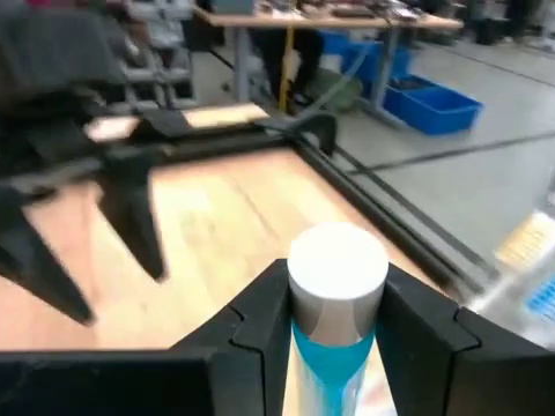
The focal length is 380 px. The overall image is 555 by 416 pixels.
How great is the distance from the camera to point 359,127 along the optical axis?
281.7 cm

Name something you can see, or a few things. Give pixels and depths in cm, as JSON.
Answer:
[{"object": "white-capped teal tube", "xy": [334, 303], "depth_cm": 7.9}]

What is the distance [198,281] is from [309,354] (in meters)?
0.275

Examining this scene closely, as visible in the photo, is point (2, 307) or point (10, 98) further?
point (2, 307)

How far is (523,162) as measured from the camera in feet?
8.251

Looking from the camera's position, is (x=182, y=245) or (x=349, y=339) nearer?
(x=349, y=339)

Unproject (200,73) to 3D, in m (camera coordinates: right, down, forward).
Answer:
(-0.668, -1.178, 3.299)

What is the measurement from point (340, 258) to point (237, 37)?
238.0 cm

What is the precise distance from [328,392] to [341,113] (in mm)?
3072

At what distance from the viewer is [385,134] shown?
2.757 m

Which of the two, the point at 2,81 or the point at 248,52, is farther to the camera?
the point at 248,52

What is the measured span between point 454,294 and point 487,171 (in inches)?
93.32

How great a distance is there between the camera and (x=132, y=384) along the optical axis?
3.6 cm

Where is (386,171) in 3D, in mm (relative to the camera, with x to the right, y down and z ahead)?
(673, -223, 2271)

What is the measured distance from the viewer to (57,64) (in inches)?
6.42

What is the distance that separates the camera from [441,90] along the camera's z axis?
2.970 meters

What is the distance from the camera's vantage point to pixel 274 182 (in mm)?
503

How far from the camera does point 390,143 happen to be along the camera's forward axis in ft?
8.624
